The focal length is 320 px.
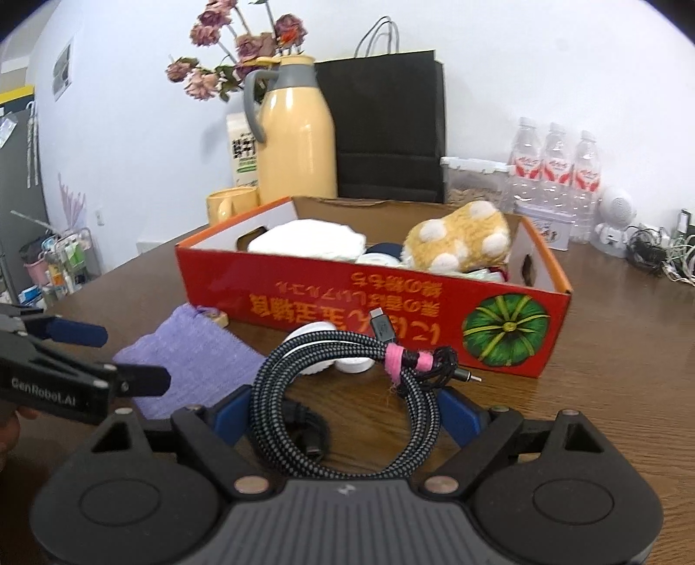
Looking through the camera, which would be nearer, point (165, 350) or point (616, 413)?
point (616, 413)

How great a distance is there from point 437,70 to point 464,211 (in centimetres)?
36.3

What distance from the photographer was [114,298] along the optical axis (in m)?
0.349

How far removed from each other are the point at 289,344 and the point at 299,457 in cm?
5.2

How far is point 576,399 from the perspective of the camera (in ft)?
0.602

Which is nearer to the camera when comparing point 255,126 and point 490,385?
point 490,385

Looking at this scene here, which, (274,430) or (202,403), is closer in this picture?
(274,430)

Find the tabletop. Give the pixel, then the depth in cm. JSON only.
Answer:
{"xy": [608, 369], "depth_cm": 20.4}

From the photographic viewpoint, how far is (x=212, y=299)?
0.925 ft

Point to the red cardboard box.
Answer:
(373, 304)

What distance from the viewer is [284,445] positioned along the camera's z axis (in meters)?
0.112

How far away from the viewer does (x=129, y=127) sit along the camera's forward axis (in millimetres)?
891

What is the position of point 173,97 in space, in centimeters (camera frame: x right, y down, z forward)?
(-56.4, -70.2, 76.0)

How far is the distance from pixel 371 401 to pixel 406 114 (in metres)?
0.496

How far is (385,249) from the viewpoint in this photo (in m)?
0.350

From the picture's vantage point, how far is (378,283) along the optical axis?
211 millimetres

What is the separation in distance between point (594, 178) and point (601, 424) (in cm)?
50.4

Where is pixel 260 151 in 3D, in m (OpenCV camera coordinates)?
(-0.143, -0.268, 0.473)

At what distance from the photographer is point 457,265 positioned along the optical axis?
0.818 feet
